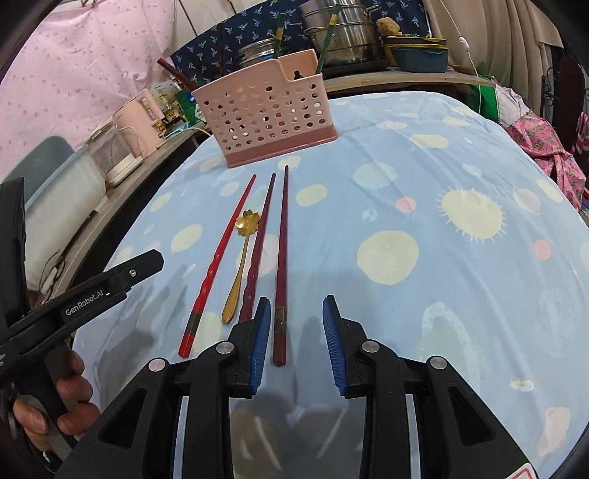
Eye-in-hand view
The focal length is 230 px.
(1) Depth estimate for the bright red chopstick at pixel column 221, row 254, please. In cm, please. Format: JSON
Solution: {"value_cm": 20.9}
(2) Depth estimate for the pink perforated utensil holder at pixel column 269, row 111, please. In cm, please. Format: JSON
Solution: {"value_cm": 27.5}
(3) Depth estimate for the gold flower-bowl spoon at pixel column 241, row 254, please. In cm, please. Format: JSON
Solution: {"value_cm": 20.2}
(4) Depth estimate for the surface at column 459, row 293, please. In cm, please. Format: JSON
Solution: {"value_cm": 11.7}
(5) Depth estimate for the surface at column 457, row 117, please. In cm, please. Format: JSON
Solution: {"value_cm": 27.6}
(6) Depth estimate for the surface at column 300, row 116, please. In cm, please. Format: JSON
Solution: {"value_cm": 28.5}
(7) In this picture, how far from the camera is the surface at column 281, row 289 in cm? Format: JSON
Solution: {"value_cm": 16.2}
